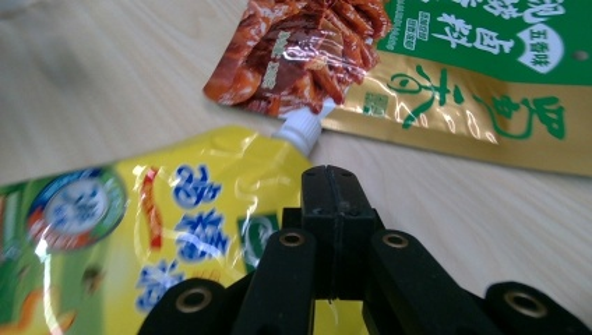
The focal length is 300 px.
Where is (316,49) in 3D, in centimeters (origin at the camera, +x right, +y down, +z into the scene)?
(1.3, -7.4, 18.9)

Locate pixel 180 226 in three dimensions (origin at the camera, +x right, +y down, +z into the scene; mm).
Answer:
(-51, 26, 136)

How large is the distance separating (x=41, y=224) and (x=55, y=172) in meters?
0.05

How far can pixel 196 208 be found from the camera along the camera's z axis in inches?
5.48

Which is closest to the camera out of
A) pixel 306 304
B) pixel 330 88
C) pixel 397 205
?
pixel 306 304

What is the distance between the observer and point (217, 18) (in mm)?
222

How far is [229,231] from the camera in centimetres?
13.4

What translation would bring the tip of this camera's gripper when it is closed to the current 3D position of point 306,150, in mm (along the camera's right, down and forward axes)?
(-3, -18, 50)

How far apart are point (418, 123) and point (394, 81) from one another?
0.03 meters

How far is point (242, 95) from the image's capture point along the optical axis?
0.18 metres

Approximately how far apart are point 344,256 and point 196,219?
0.08m

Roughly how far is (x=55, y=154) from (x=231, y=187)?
4.62 inches

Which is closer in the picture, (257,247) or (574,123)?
(257,247)

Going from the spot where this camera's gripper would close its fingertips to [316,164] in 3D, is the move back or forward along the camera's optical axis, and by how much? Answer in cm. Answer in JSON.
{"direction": "forward", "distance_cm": 5.6}

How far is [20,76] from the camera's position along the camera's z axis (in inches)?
8.03

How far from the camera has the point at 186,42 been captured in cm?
21.2

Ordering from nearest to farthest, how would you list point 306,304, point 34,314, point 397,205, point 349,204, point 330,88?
point 306,304, point 349,204, point 34,314, point 397,205, point 330,88

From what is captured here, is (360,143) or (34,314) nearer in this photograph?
(34,314)

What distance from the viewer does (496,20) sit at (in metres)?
0.20

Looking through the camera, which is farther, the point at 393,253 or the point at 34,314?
the point at 34,314

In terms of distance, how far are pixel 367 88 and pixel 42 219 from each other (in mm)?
178

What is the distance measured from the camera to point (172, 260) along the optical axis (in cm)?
13.0

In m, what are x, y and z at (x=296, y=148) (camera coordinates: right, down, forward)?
(0.001, -0.010, 0.157)

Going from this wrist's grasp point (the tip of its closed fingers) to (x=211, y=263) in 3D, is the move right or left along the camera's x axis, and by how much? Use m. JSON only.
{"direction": "left", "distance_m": 0.044}

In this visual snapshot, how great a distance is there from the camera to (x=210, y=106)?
18.8cm

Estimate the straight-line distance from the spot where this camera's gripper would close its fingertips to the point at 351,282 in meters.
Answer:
0.04

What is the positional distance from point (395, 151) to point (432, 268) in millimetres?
117
